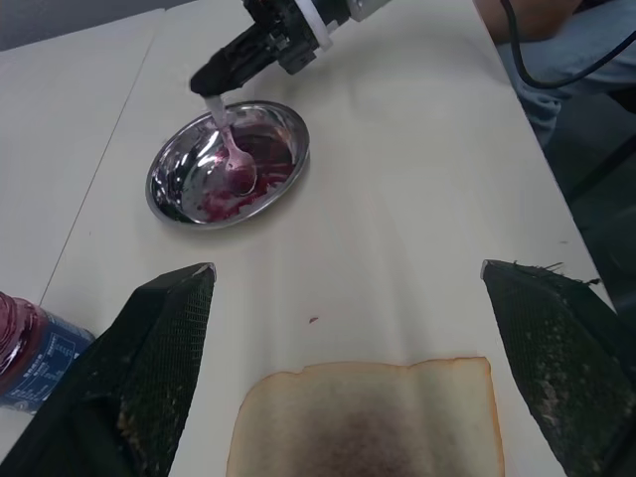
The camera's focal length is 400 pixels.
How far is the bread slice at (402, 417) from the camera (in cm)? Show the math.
Actual size ≈ 13.3 cm
Edges: (238, 417), (496, 417)
Apparent size = 496 − 238 = 258 px
Depth = focal length × actual size ÷ apparent size = 400 × 13.3 ÷ 258 = 20.6 cm
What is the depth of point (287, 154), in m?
0.324
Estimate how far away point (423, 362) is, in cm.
21.0
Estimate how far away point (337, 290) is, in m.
0.252
